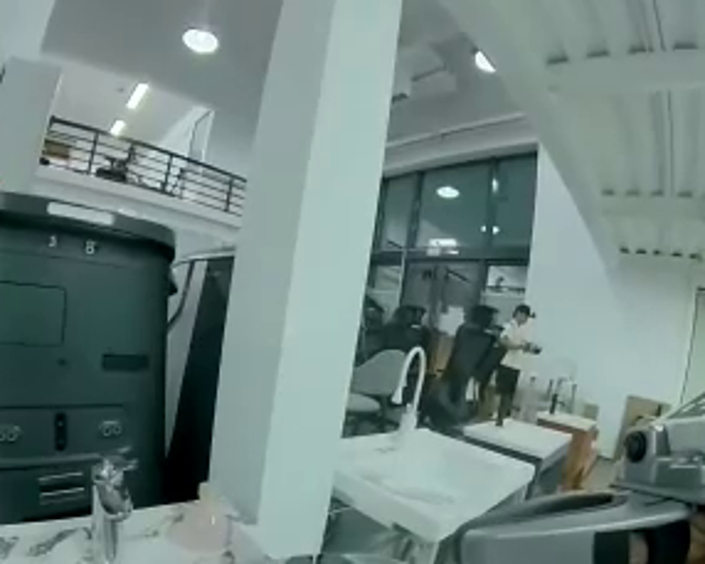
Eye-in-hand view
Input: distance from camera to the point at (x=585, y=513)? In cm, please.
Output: 14.1 cm
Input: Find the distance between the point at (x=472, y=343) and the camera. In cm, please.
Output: 262.0 cm
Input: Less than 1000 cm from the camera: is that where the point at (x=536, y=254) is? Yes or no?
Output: Yes
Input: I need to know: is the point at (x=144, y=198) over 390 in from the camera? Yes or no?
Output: No
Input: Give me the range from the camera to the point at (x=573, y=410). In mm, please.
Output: 4633 mm
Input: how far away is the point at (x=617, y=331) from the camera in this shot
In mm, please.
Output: 4625 mm
